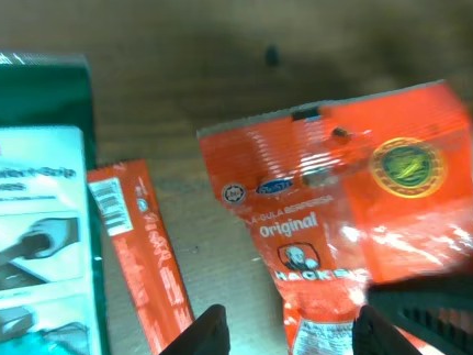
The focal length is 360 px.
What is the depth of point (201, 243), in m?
0.225
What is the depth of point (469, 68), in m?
0.287
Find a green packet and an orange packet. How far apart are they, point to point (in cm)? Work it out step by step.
Green packet: at (20, 340), depth ≈ 18.3 cm
Orange packet: at (121, 186), depth ≈ 20.9 cm
Gap across the image ≈ 9.0 cm
Depth gap = 20.9 - 18.3 = 2.6 cm
Total distance = √(gap across the image² + depth gap²) = √(9.0² + 2.6²) = 9.4 cm
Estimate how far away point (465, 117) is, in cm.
15.3
